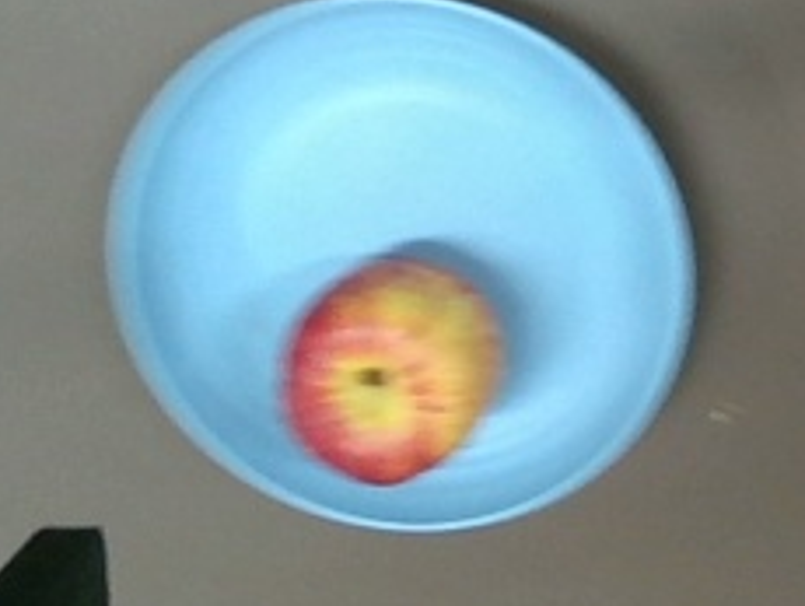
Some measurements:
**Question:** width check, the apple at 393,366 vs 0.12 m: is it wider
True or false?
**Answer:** False.

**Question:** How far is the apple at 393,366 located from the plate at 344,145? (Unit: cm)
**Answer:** 8.5 cm.

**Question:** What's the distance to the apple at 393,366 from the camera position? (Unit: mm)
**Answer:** 435 mm.

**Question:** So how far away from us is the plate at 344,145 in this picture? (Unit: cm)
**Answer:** 47.8 cm.

